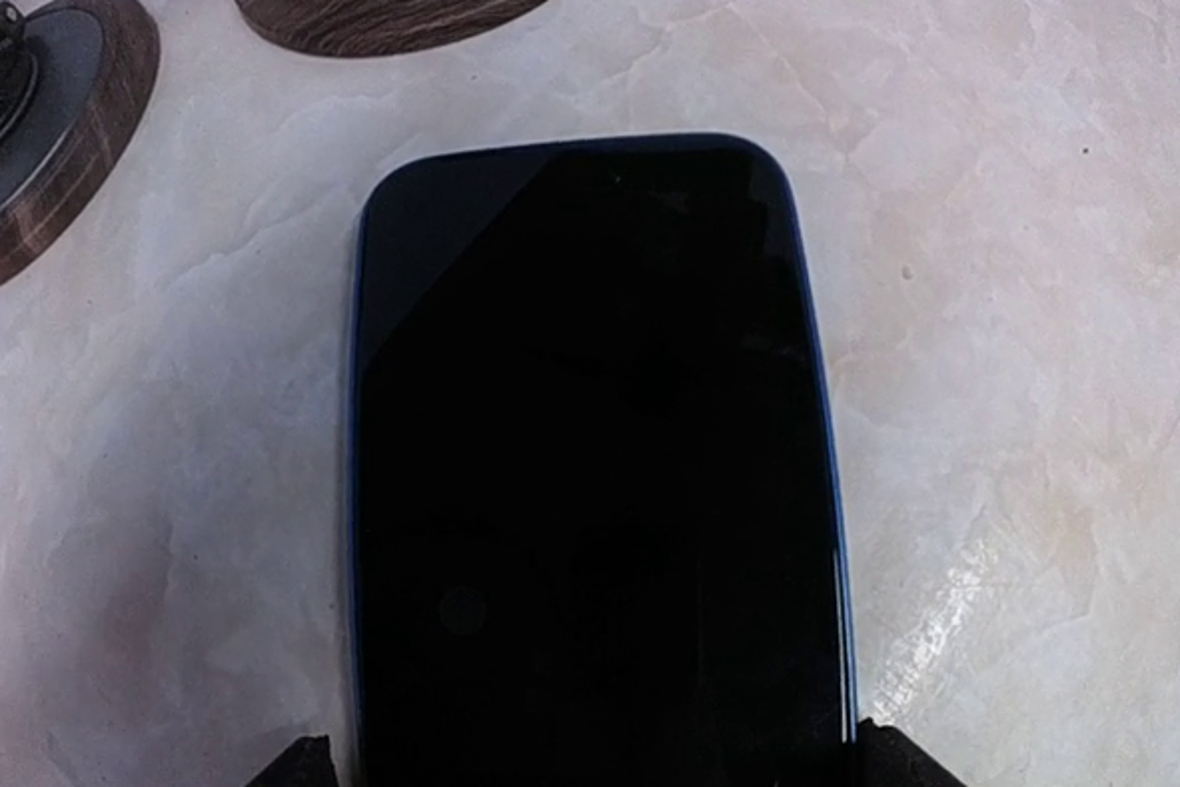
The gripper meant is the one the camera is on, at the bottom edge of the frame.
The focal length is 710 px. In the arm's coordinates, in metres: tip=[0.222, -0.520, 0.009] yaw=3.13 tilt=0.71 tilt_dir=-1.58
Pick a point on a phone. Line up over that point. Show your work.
Phone: pixel (605, 624)
Where the gripper would land: (595, 775)
Offset right in the image ≈ 0.002 m
Offset up in the image ≈ 0.023 m
Image right, in the arm's axes = (cos(yaw), sin(yaw)) = (cos(3.13), sin(3.13)) = (-1.000, 0.012)
Image up, in the arm's axes = (-sin(yaw), cos(yaw)) = (-0.012, -1.000)
Move = offset right × image right + offset up × image up = 0.002 × (-1.000, 0.012) + 0.023 × (-0.012, -1.000) = (-0.002, -0.023) m
Target = tip + move = (0.222, -0.520) + (-0.002, -0.023) = (0.220, -0.543) m
Distance to move = √((-0.002)² + (-0.023)²) = 0.023 m
Lined up already (within 0.02 m)? 0.023 ≥ 0.02, so no
